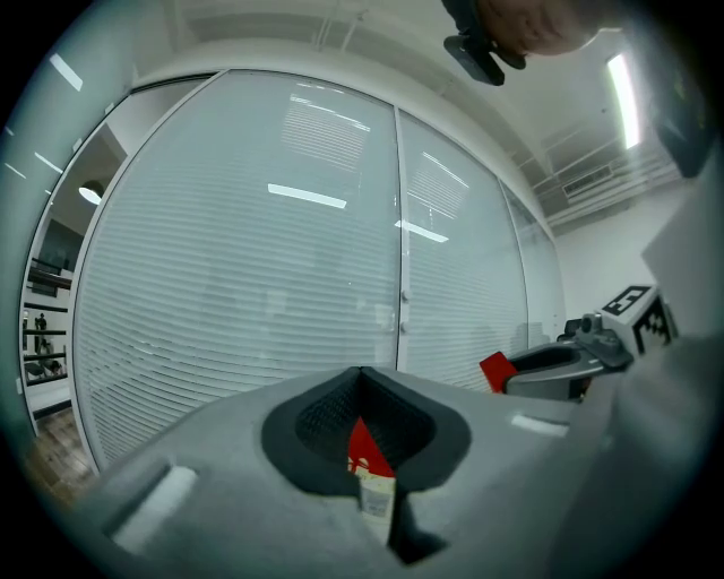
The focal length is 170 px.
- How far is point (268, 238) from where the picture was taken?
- It's 0.401 m away.
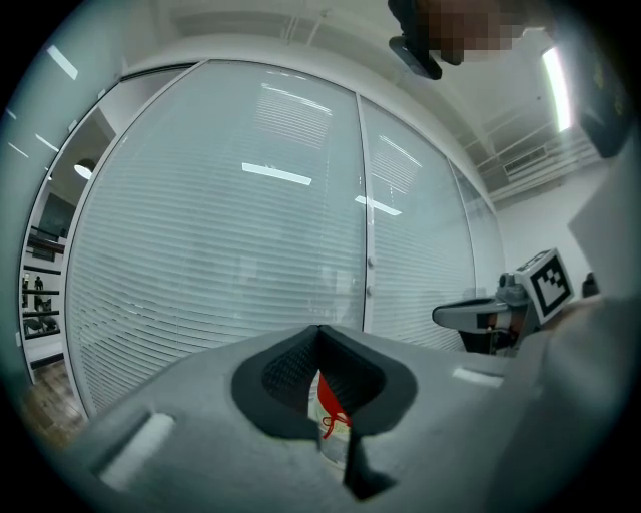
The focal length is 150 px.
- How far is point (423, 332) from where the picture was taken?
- It's 0.557 m away.
